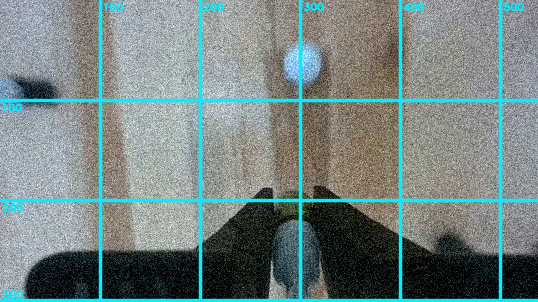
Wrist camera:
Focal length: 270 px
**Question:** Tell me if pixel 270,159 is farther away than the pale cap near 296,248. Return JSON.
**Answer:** {"value": true}

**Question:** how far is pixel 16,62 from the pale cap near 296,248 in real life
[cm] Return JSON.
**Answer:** {"value_cm": 20.5}

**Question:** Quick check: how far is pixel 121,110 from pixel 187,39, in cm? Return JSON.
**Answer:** {"value_cm": 6.0}

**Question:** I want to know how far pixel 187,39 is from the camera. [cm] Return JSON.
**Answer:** {"value_cm": 16.1}

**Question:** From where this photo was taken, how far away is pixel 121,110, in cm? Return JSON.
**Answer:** {"value_cm": 16.9}

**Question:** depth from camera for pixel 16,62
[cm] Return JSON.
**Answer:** {"value_cm": 16.7}

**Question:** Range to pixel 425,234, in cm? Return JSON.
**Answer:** {"value_cm": 17.2}

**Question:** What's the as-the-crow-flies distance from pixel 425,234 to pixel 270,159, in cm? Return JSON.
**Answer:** {"value_cm": 10.9}

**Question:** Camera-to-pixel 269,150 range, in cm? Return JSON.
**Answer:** {"value_cm": 16.8}

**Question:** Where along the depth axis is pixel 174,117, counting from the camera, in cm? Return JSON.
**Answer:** {"value_cm": 16.8}

